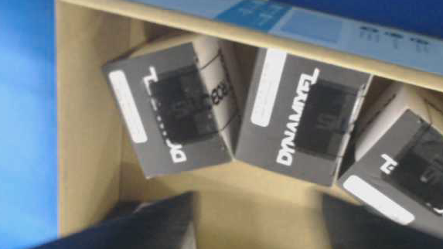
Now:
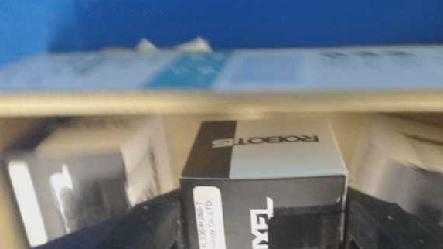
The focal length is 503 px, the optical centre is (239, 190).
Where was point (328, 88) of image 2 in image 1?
[357, 52]
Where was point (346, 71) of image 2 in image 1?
[374, 44]
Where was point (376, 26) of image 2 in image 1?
[409, 15]
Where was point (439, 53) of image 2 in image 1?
out of view
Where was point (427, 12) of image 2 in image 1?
out of view
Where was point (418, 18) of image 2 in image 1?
out of view
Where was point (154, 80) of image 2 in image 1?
[225, 12]
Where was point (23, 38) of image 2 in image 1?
out of view
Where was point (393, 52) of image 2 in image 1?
[417, 40]
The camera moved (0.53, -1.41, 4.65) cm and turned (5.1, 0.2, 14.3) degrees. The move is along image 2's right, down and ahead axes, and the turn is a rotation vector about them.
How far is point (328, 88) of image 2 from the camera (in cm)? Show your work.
In image 1: (357, 52)
Lens distortion: small
Corrected for the turn = (357, 52) rotated by (-5.1, -0.2, -14.3) degrees = (321, 75)
Disparity in y = 75 - 88 = -13 px
Pixels from centre = 75 - 190 = -115 px
Depth = (focal length * move down - pixels from centre * move ahead) / disparity = (503 * (-1.41) - (-115) * 4.65) / (-13) = (-709.23 - (-534.75)) / (-13) = -174.48 / (-13) = 13.4 cm
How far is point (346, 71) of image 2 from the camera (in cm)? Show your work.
In image 1: (374, 44)
Lens distortion: small
Corrected for the turn = (374, 44) rotated by (-5.1, -0.2, -14.3) degrees = (335, 63)
Disparity in x = 335 - 346 = -11 px
Pixels from centre = 335 - 239 = 96 px
Depth = (focal length * move right - pixels from centre * move ahead) / disparity = (503 * 0.53 - 96 * 4.65) / (-11) = (266.59 - 446.4) / (-11) = -179.81 / (-11) = 16.3 cm
